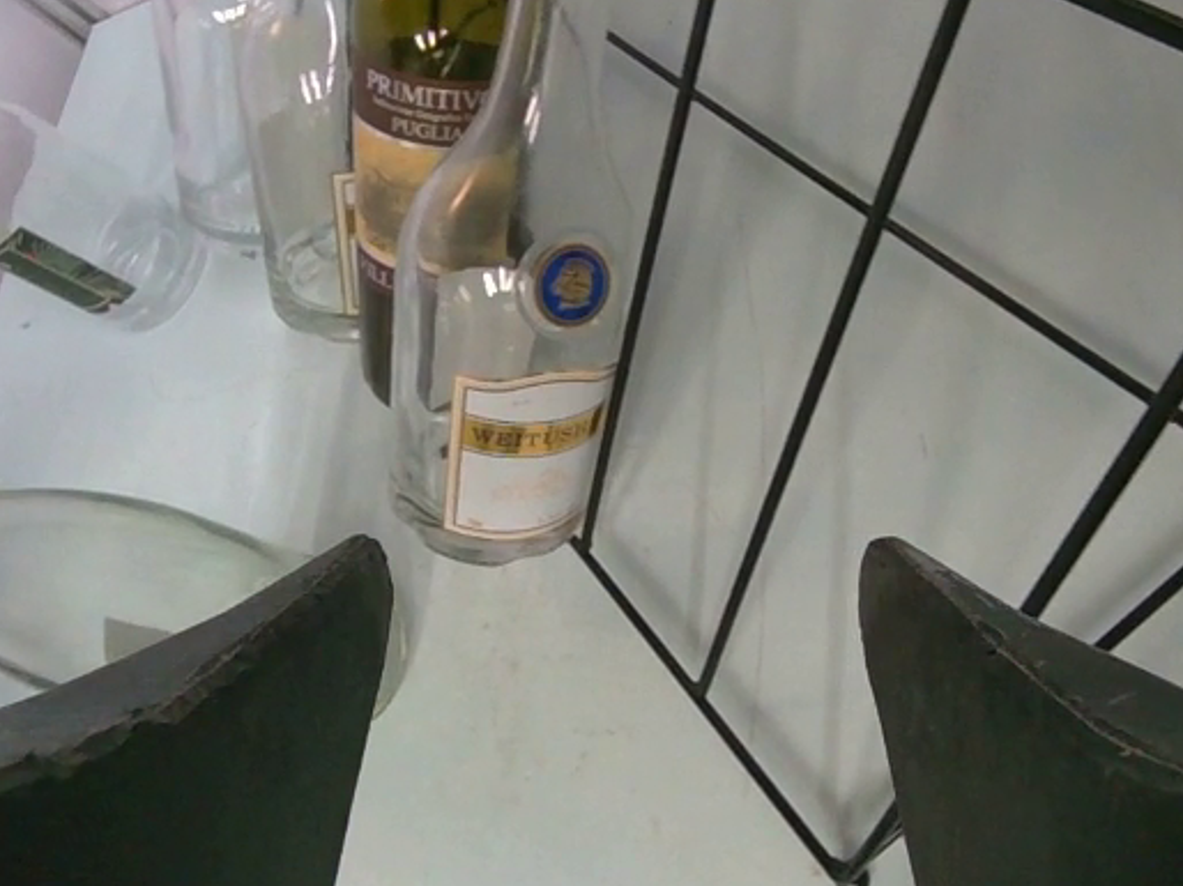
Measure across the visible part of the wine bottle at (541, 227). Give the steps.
Physical span ≈ 7.7 cm
Opposite edges: (405, 223), (626, 231)
Span in the image = √((626 − 405)² + (231 − 223)²) = 221 px
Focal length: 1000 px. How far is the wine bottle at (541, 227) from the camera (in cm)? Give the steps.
Depth = focal length × physical span ÷ span in the image = 1000 × 7.7 ÷ 221 = 34.8 cm
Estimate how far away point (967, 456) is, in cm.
38.3
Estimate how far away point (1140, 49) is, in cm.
40.9
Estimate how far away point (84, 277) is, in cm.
61.5
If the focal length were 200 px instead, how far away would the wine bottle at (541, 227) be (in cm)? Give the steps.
Depth = focal length × physical span ÷ span in the image = 200 × 7.7 ÷ 221 = 7.0 cm
